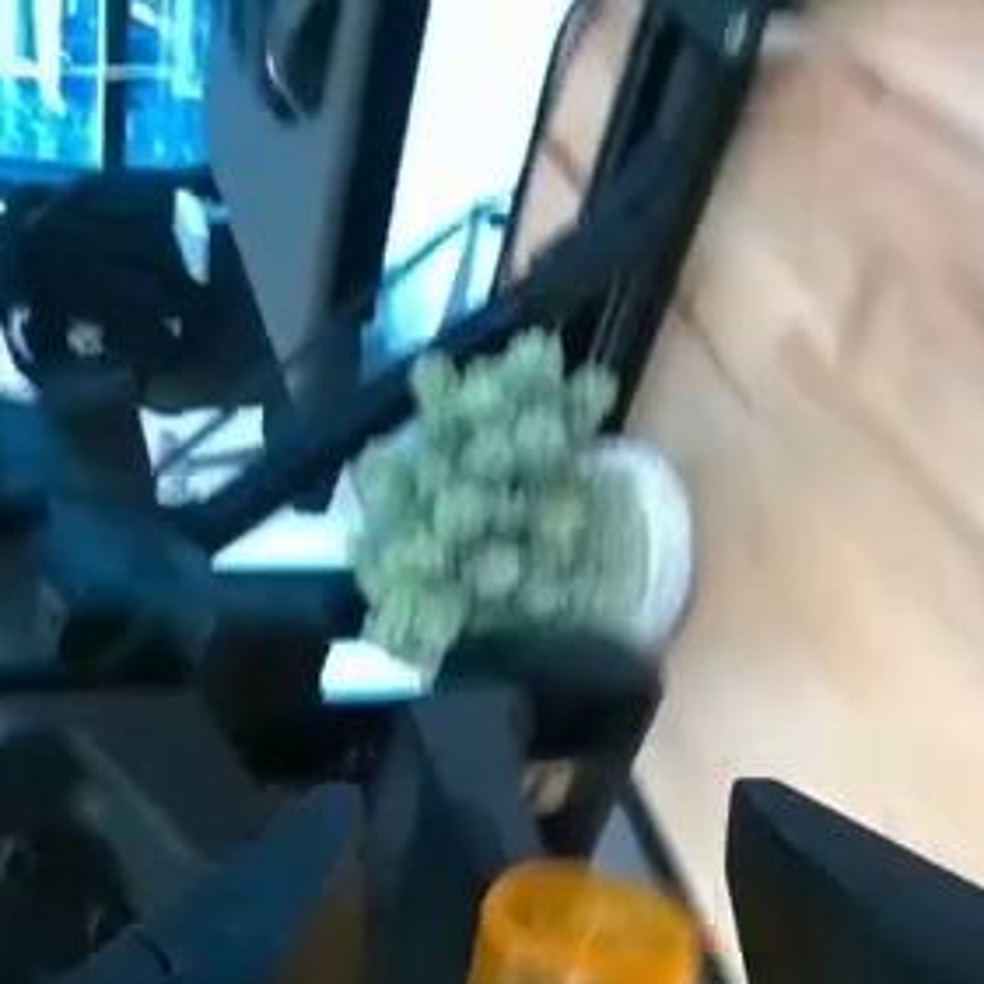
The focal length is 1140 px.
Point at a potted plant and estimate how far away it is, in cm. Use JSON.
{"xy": [523, 513], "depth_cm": 43.5}
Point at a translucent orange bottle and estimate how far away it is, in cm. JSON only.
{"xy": [586, 950], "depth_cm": 9.2}
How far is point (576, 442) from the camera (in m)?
0.45
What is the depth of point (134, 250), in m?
2.35
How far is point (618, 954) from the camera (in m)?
0.09
